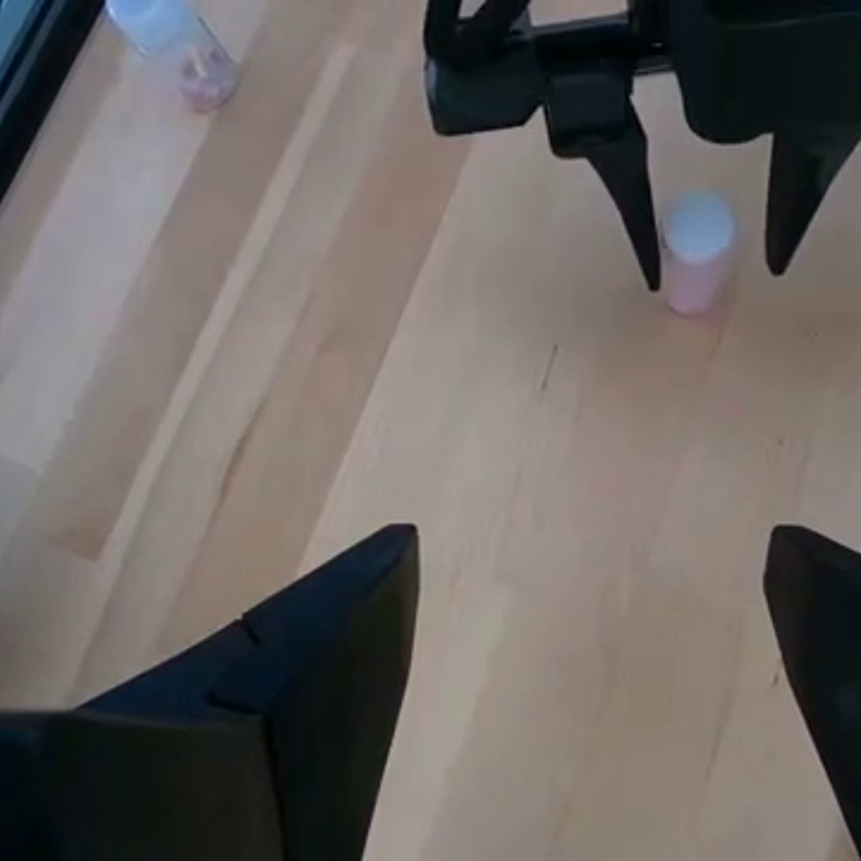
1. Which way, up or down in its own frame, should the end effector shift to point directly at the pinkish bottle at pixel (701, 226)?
up
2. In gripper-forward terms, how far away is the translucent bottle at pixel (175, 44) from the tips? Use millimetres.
315 mm
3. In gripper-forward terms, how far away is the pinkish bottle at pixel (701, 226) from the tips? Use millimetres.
196 mm
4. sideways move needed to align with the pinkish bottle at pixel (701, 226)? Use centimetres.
right by 5.5 cm
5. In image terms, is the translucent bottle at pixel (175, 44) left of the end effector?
yes
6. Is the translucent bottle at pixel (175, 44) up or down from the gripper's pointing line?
up
